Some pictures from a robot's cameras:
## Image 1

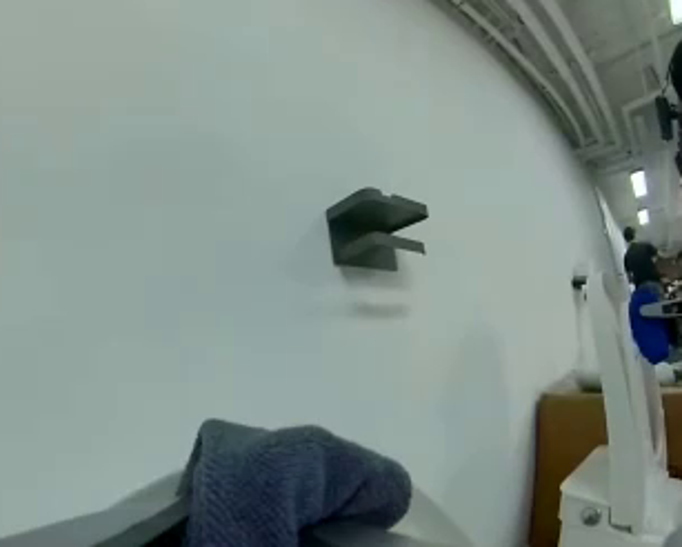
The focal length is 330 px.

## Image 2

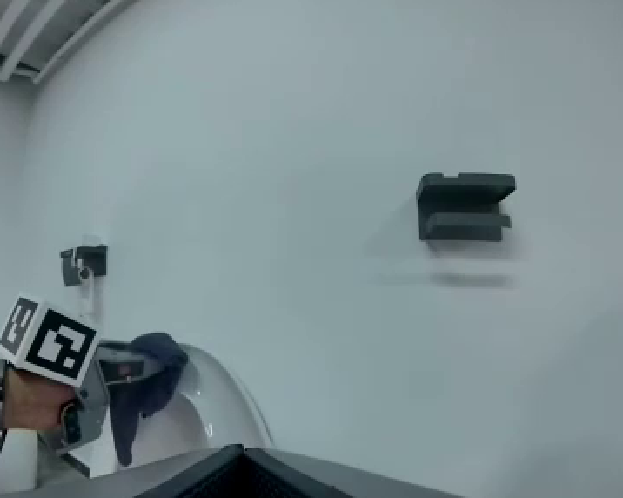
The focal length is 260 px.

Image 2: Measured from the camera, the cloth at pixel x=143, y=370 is 234 millimeters away.
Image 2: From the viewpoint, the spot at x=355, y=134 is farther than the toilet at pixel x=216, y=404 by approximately 332 millimeters.
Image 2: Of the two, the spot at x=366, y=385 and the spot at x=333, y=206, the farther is the spot at x=333, y=206.
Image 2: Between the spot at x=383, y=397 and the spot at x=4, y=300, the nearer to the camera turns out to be the spot at x=383, y=397.
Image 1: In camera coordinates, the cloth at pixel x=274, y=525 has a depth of 65 millimeters.
